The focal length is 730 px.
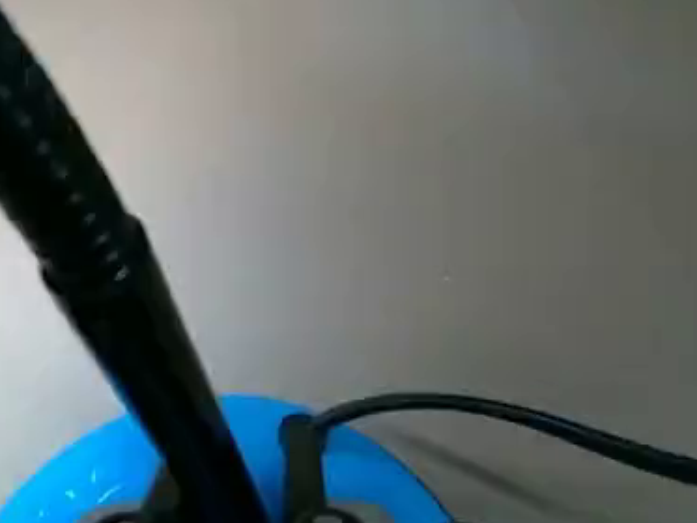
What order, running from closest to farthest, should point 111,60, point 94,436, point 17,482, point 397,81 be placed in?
1. point 94,436
2. point 17,482
3. point 397,81
4. point 111,60

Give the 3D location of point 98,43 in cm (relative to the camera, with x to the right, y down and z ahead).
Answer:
(-10.7, -9.3, 29.5)

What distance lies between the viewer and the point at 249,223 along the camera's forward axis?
0.237 metres

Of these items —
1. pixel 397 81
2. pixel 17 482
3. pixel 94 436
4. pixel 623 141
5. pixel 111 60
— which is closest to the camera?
pixel 94 436

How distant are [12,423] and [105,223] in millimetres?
173

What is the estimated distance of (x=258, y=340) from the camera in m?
0.215

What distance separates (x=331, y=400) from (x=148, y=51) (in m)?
0.170

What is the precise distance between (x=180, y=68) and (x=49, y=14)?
82 millimetres

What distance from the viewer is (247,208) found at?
9.47 inches

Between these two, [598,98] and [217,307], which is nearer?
[217,307]

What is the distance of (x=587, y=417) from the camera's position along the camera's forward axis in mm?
193

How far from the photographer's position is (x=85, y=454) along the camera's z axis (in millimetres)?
172

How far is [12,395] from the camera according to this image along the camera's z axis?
217 millimetres

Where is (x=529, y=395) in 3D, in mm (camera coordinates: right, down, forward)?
(47, 35, 197)

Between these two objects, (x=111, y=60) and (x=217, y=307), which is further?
(x=111, y=60)

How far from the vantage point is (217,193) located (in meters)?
0.245

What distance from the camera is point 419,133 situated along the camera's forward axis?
24.6cm

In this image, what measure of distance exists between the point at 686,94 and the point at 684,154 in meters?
0.025

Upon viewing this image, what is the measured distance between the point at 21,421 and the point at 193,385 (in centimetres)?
15.0

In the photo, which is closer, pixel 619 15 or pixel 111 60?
pixel 619 15

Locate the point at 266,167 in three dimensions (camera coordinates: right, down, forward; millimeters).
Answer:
(-29, -33, 248)

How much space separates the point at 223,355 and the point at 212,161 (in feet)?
0.245

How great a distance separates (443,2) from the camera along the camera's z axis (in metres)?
0.277
